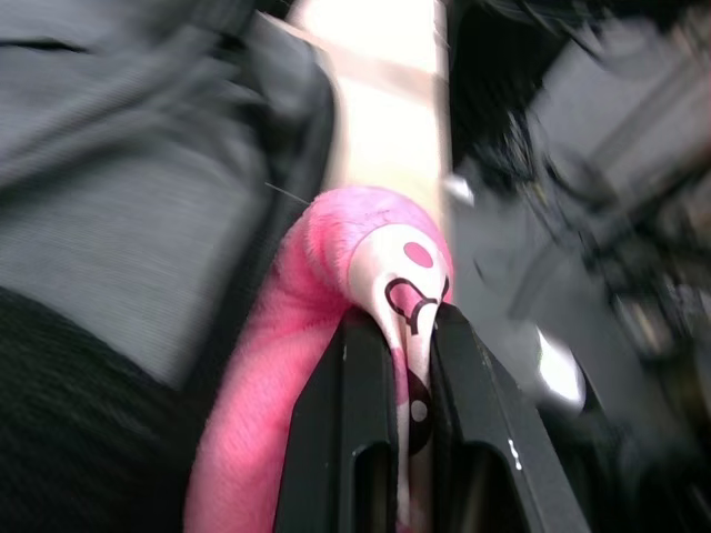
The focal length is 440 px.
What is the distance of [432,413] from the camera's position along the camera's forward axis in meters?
0.07

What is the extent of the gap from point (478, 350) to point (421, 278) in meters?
0.02

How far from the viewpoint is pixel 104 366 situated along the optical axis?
0.09 meters

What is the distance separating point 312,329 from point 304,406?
0.03 m

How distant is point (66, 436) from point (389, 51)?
11.04 inches

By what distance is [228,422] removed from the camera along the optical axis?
0.268ft

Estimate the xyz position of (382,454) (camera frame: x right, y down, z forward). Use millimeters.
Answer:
(4, 25, 59)

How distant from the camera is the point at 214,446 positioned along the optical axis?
7.9 centimetres

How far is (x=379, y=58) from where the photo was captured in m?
0.28

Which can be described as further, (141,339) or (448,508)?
(141,339)

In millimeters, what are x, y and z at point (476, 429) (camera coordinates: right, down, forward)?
(16, 22, 60)

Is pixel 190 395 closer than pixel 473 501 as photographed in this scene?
No

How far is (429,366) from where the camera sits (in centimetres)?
7.1

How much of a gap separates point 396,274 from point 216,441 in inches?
1.77

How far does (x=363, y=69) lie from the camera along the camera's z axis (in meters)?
0.26

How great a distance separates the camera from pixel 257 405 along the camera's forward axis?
82 millimetres

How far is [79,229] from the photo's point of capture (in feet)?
0.31

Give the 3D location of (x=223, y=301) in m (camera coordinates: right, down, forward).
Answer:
(-0.031, 0.008, 0.102)

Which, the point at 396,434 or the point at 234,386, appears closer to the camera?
the point at 396,434
